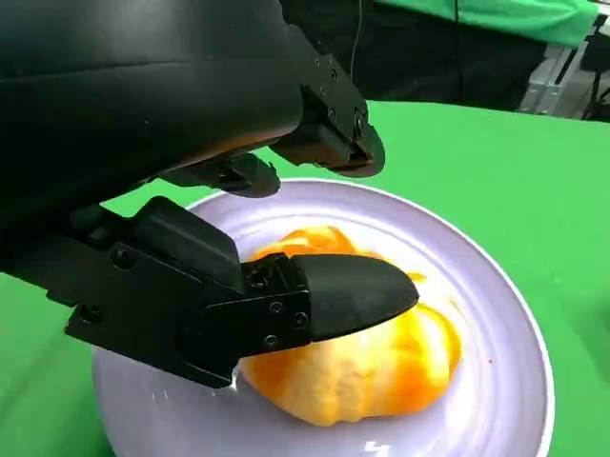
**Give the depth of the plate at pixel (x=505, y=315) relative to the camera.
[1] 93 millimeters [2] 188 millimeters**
[2]

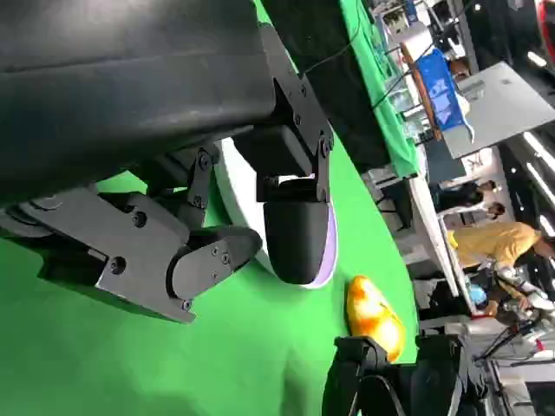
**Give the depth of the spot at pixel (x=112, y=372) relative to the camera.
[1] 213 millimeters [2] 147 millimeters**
[2]

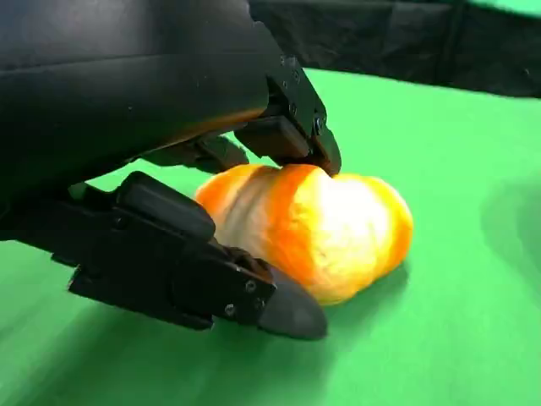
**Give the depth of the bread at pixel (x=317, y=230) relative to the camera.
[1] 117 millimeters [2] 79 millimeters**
[1]

